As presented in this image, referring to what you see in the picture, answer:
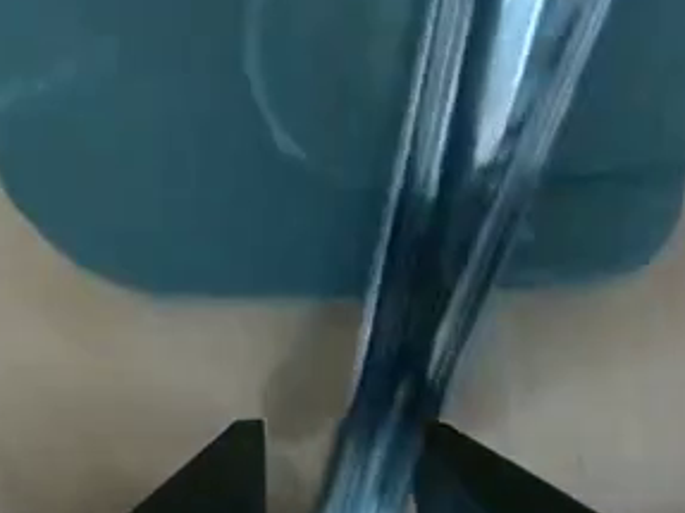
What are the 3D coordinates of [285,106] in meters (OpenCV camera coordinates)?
(-0.007, -0.018, 0.093)

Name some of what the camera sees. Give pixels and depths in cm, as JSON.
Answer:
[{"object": "grey spatula blade", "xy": [127, 101], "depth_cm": 9.1}]

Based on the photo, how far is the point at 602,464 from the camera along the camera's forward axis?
0.123 m

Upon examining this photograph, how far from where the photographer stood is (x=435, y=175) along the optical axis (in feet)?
0.318

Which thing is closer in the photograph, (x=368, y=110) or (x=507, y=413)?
(x=368, y=110)

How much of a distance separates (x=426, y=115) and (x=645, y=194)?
33mm

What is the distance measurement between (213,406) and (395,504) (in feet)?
0.099

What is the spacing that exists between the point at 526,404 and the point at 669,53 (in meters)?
0.051

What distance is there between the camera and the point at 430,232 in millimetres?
100

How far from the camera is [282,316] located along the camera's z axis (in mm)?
104

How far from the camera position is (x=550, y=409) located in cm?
11.8

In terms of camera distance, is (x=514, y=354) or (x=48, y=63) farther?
(x=514, y=354)

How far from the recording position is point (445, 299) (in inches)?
4.05

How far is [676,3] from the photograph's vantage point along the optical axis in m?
0.097

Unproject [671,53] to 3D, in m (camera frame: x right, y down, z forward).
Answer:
(0.039, -0.024, 0.099)

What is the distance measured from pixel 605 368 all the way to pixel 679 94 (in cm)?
4.0

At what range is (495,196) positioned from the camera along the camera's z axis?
0.325 feet
